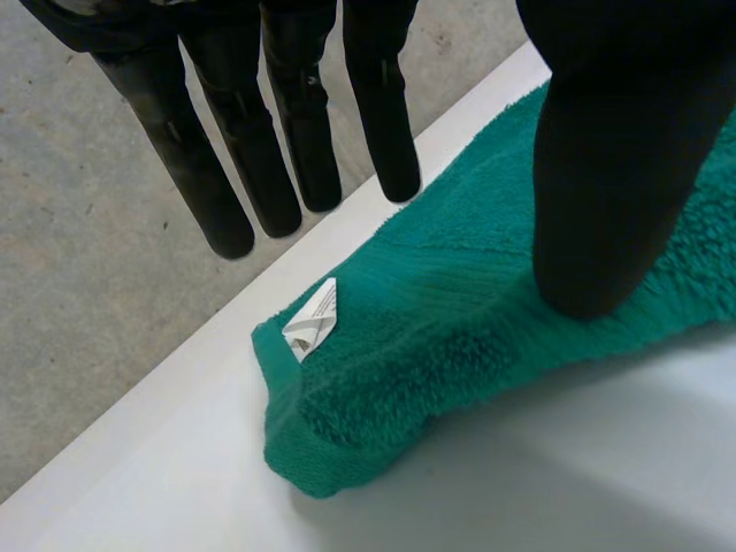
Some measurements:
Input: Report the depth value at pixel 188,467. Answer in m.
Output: Approximately 0.252 m
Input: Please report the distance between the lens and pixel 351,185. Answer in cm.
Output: Approximately 53.9 cm
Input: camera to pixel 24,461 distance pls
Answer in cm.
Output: Approximately 40.3 cm
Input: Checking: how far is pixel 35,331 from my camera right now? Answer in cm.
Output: Approximately 40.1 cm
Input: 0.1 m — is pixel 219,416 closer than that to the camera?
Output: No
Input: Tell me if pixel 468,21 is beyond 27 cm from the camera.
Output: Yes
